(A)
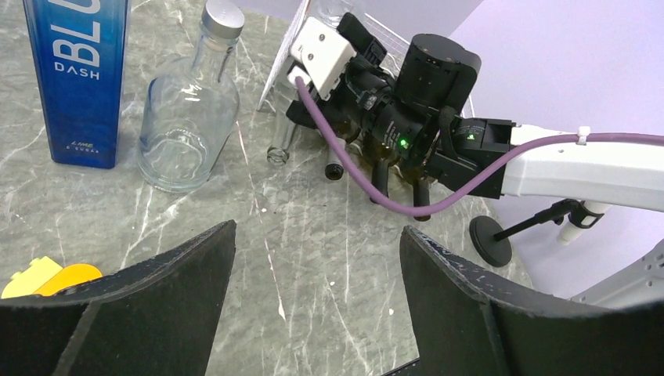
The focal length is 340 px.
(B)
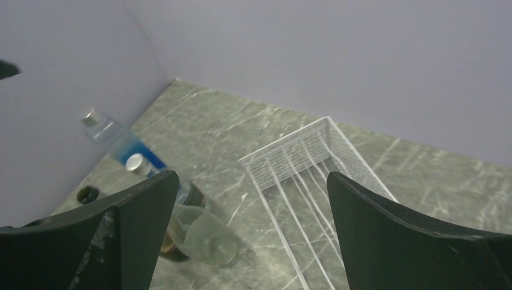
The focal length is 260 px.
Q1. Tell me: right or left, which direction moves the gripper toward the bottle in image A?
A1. left

